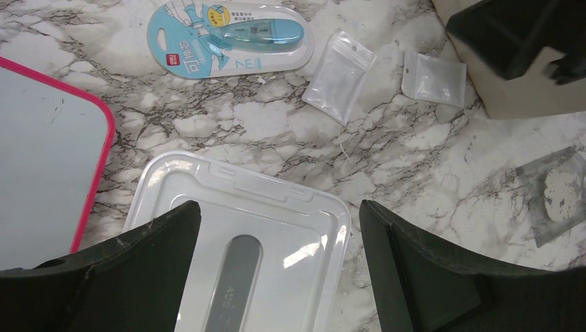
How far is the lid at <261, 285> in front of your fingers, counting only the gripper's forward direction? 1.9 centimeters
Lateral offset, tool tip to the lid at <261, 285>? left: 2.6 centimeters
